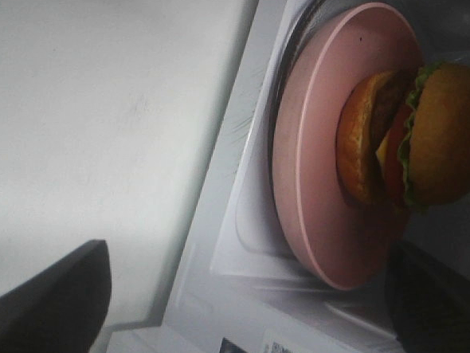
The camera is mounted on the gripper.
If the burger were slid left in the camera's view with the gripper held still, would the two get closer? yes
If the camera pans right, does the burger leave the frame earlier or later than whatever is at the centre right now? later
